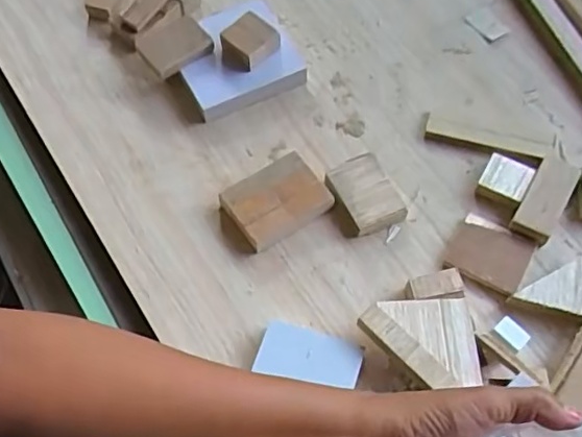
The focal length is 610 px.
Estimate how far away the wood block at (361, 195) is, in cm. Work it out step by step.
Edges: (350, 158), (382, 229)
Actual size ≈ 6.9 cm
Size in pixels = √((382 - 350)² + (229 - 158)²) = 78 px
Distance from the camera = focal length · actual size / size in pixels = 610 · 6.9 / 78 = 54.0 cm
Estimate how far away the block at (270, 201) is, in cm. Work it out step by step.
Edges: (235, 226), (316, 174)
Actual size ≈ 8.4 cm
Size in pixels = √((316 - 235)² + (226 - 174)²) = 96 px
Distance from the camera = focal length · actual size / size in pixels = 610 · 8.4 / 96 = 53.4 cm
